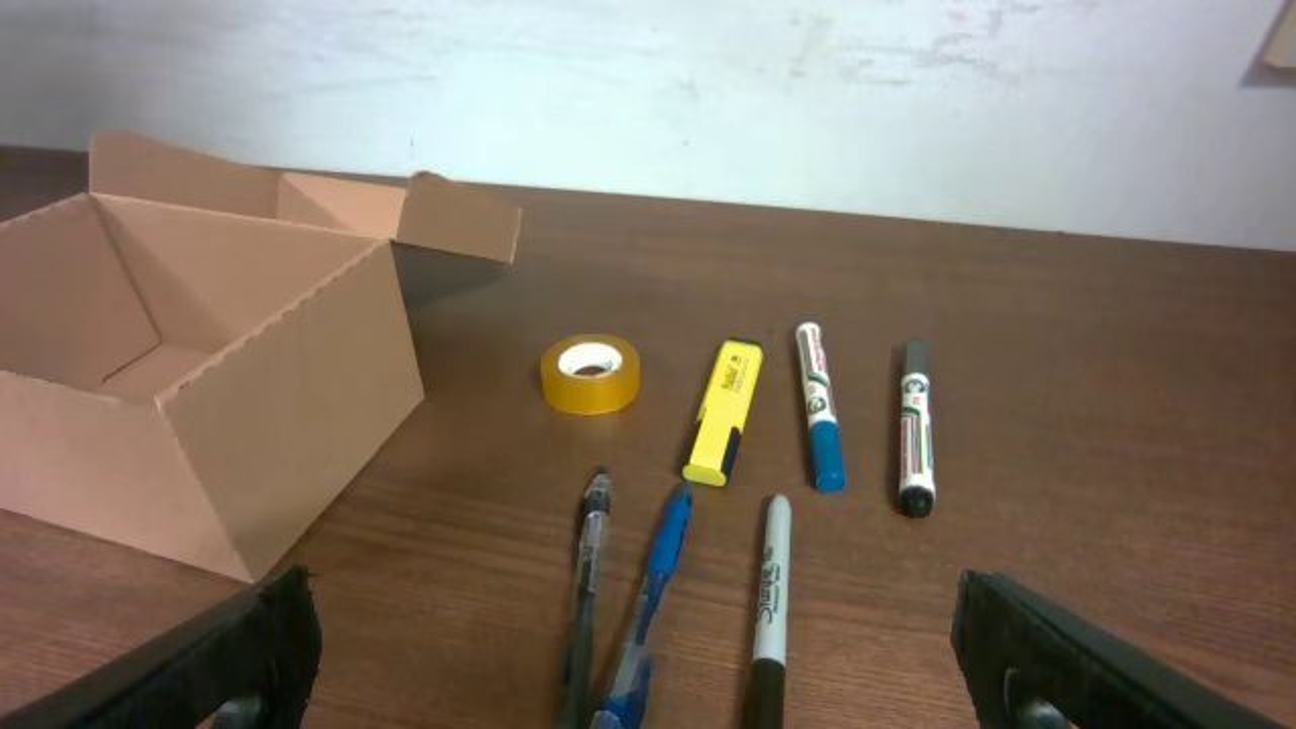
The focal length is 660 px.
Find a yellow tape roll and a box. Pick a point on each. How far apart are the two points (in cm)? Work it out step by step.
Yellow tape roll: pixel (592, 361), depth ≈ 38.4 cm
Box: pixel (209, 367), depth ≈ 23.1 cm
Offset across the image ≈ 12.5 cm
Depth offset = 38.4 − 23.1 = 15.3 cm
Distance = √(offset across the image² + depth offset²) = √(12.5² + 15.3²) = 19.8 cm
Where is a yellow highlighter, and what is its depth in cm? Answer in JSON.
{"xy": [732, 387], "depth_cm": 36.8}
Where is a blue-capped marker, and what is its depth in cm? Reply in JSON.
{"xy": [821, 412], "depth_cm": 34.9}
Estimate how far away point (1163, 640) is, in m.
0.262
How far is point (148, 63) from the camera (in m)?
0.633
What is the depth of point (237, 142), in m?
0.667
